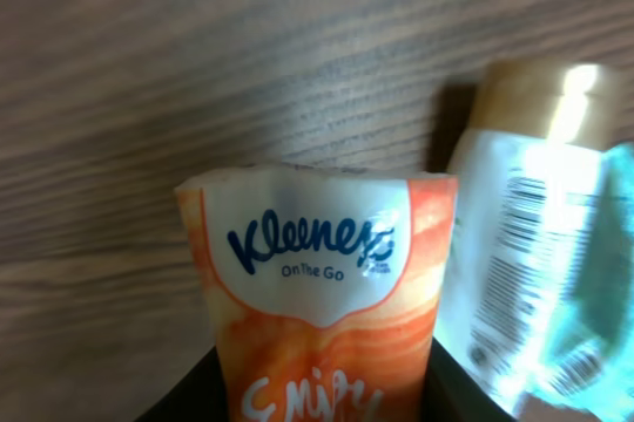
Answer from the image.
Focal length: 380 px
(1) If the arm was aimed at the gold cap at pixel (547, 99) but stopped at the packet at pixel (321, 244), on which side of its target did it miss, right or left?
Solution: left
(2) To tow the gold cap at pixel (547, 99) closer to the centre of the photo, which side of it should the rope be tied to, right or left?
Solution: left
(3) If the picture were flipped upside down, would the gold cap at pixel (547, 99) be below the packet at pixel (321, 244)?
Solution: yes
